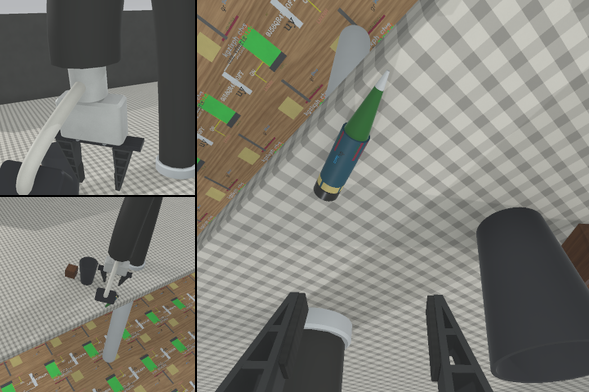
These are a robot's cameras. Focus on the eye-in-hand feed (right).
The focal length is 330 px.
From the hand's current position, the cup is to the right.
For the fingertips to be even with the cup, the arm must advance 3.2 cm.
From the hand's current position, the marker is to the left.
